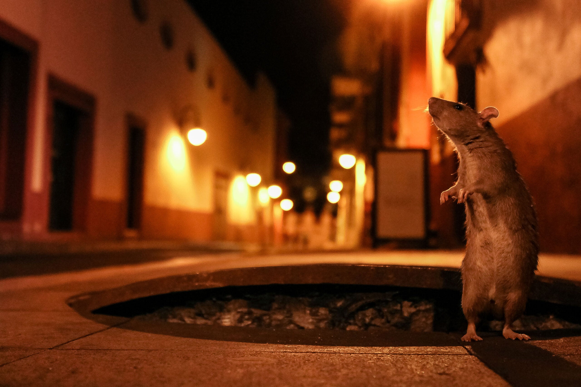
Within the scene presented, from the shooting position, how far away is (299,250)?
1126 cm

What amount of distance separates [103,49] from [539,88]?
9.06 metres

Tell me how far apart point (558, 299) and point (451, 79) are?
816 cm

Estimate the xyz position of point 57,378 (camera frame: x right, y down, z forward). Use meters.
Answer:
(-0.79, 0.63, 1.82)

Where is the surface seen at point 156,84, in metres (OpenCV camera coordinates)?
(-3.81, -3.11, 15.29)

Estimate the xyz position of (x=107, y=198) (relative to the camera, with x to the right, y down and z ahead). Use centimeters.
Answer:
(-414, 11, 1212)

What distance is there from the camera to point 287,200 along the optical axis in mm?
36375

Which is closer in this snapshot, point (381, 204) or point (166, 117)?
point (381, 204)

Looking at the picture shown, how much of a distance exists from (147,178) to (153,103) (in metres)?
2.20

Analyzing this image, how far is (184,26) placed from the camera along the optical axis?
58.0ft

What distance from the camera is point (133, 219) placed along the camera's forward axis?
1398cm

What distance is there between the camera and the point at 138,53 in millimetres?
13773

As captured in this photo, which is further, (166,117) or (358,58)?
(358,58)

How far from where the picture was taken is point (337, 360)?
6.97ft

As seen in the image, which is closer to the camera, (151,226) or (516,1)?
(516,1)

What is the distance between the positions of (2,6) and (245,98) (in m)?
20.7

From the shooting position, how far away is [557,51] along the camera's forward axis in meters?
6.10

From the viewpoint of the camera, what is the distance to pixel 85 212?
1115 centimetres

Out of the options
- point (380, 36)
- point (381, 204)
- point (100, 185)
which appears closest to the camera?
point (381, 204)

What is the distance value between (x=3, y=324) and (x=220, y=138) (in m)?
20.4

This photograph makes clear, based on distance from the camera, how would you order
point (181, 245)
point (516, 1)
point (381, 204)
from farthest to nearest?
point (181, 245), point (381, 204), point (516, 1)

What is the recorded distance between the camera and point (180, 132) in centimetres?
1725

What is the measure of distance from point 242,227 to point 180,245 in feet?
40.3
